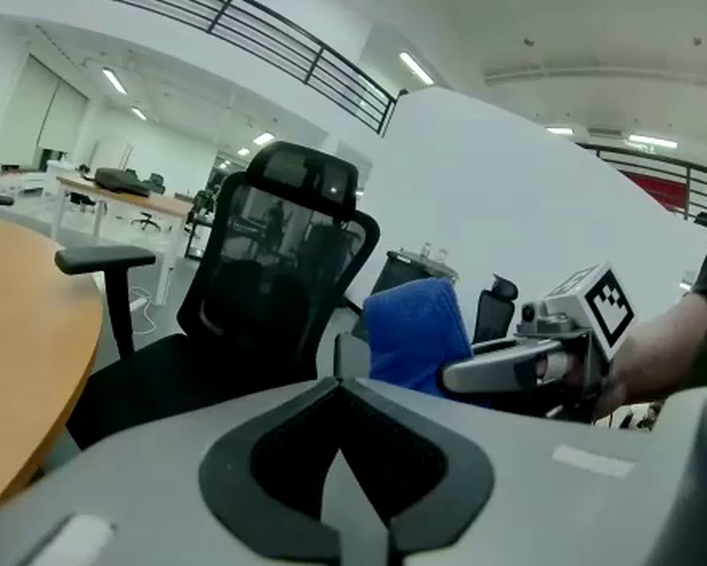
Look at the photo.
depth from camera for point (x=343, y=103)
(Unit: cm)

Maybe 328 centimetres.

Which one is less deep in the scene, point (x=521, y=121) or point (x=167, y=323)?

Point (x=167, y=323) is nearer.

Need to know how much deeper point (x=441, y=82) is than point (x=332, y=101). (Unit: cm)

Point (x=441, y=82) sits 103 centimetres further back.

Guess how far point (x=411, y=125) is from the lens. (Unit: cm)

Roughly 331 centimetres from the viewpoint.

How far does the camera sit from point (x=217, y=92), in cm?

Close to 268 centimetres.

